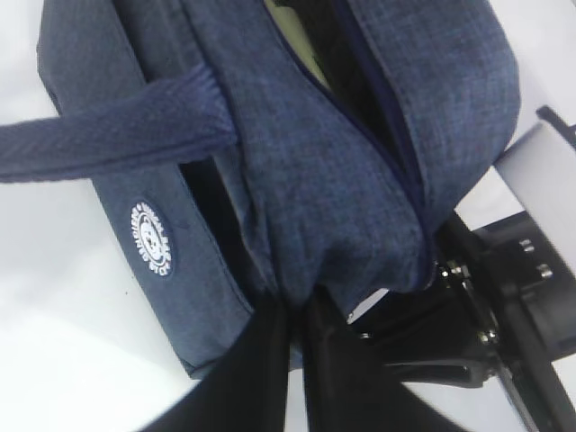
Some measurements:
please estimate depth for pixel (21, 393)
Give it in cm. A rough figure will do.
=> 19 cm
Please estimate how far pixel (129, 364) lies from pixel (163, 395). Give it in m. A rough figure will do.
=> 0.02 m
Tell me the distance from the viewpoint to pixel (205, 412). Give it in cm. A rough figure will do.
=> 7 cm
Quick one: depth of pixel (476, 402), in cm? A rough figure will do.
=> 26 cm
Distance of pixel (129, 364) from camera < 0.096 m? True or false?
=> False
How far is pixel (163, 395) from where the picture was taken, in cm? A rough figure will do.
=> 20 cm
